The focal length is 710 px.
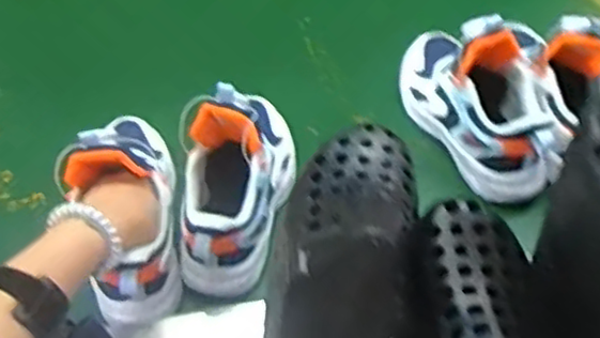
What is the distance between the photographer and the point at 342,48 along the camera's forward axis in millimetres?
1085

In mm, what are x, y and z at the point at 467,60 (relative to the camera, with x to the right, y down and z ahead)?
(158, -103, 681)

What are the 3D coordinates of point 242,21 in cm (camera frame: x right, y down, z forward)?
(-8.7, -22.0, 105.5)

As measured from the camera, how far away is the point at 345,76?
108.6 centimetres

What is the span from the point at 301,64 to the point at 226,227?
533mm

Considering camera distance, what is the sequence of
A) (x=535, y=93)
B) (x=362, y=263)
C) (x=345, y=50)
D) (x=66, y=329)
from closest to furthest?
(x=362, y=263) → (x=66, y=329) → (x=535, y=93) → (x=345, y=50)

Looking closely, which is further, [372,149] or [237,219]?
[237,219]

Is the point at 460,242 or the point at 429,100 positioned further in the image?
the point at 429,100

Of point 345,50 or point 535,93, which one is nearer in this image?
point 535,93

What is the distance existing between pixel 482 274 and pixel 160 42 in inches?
29.18

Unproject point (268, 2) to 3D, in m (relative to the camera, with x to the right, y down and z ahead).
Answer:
(-0.047, -0.248, 1.053)

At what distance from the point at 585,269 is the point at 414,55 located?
420 mm

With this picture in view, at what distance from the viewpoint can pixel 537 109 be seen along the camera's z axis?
68.0cm

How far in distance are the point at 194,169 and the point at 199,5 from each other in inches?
19.32

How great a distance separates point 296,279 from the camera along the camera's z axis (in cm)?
40.8

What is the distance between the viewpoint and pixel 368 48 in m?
1.090

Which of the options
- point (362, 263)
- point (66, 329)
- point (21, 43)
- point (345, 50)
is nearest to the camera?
point (362, 263)

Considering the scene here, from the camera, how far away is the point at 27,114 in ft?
3.222

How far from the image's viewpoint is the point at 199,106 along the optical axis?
2.001ft

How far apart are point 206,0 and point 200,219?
1.795 feet

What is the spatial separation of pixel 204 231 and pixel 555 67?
0.374m

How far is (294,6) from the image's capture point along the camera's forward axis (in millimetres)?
1060

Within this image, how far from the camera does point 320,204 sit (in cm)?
42.0
